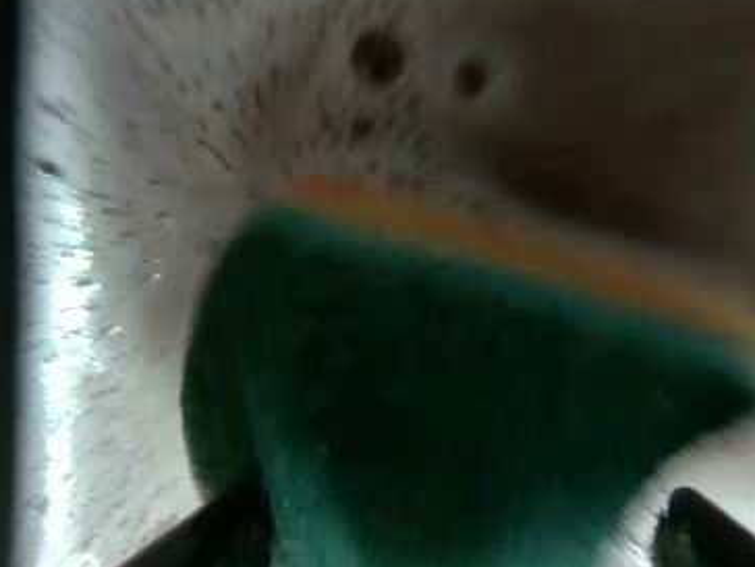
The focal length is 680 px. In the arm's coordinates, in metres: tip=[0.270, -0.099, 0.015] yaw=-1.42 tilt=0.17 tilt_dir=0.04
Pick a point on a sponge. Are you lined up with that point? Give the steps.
Sponge: pixel (440, 408)
Where the gripper would land: (456, 522)
Gap right in the picture ≈ -0.002 m
Gap up in the picture ≈ 0.019 m
Picture right, in the arm's axes = (cos(yaw), sin(yaw)) = (cos(-1.42), sin(-1.42)) = (0.150, -0.989)
Picture up, in the arm's axes = (-sin(yaw), cos(yaw)) = (0.989, 0.150)
Move = gap right × picture right + gap up × picture up = -0.002 × (0.150, -0.989) + 0.019 × (0.989, 0.150) = (0.018, 0.005) m
Goal = tip + move = (0.270, -0.099) + (0.018, 0.005) = (0.288, -0.094) m
Distance to move = √(0.018² + 0.005²) = 0.019 m
Lined up (within 0.02 m)? 0.019 < 0.02, so yes
